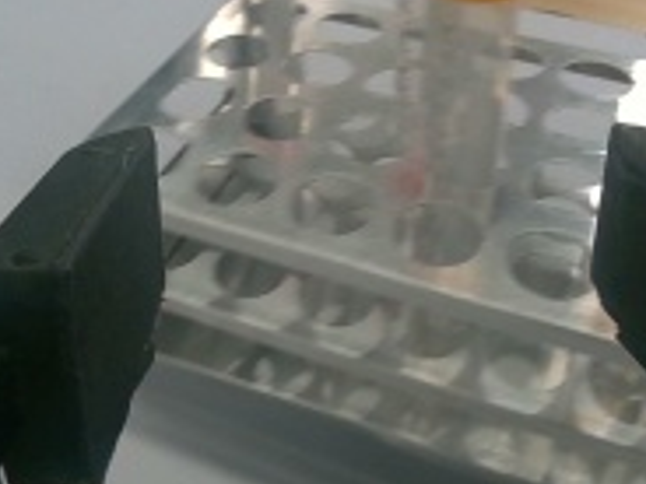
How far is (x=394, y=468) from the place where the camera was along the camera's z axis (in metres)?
0.202

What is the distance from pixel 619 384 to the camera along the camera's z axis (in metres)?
0.156

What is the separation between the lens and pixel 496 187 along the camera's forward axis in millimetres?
168

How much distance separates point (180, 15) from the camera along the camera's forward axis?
36.6cm

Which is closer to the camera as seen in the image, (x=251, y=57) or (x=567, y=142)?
(x=567, y=142)

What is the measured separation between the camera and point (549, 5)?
40.5 cm

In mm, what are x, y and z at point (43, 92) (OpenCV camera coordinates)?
(-119, -64, 322)

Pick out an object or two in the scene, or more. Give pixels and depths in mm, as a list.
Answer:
- metal tube rack (321, 278): 157 mm
- orange-capped tube (468, 68): 146 mm

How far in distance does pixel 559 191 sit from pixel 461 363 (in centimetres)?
4.3

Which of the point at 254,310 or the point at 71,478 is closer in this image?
the point at 71,478

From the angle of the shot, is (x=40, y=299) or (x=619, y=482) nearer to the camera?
(x=40, y=299)

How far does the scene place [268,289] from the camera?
0.582 feet

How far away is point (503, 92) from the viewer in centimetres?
15.4

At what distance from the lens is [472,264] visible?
15.3cm

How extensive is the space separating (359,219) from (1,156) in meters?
0.188

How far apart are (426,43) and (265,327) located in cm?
7.4

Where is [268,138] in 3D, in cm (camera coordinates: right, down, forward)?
(-1.3, -2.5, 18.0)

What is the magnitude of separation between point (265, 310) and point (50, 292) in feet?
0.356
